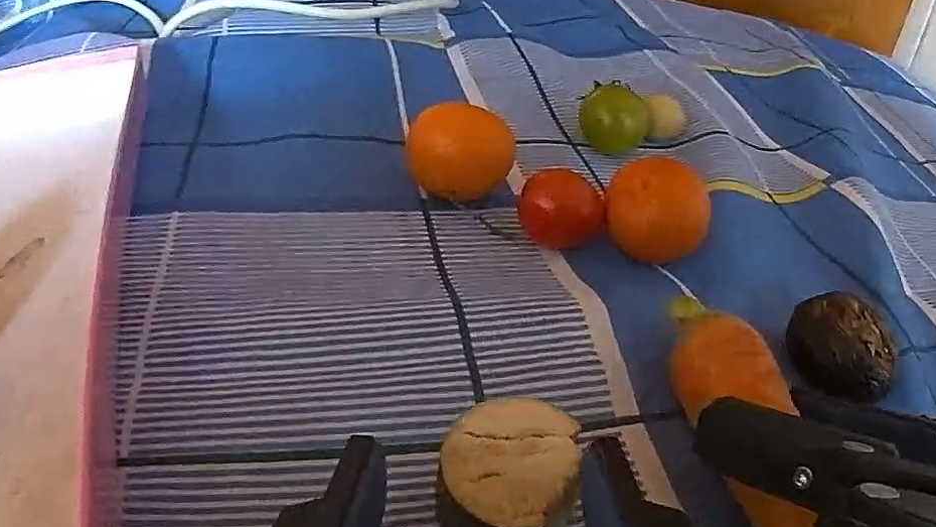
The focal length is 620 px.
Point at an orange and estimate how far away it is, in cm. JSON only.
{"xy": [457, 149], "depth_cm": 21.6}
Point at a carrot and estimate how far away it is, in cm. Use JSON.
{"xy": [720, 359], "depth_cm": 15.6}
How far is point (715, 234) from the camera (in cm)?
24.2
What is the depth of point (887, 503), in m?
0.07
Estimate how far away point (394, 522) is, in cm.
13.4
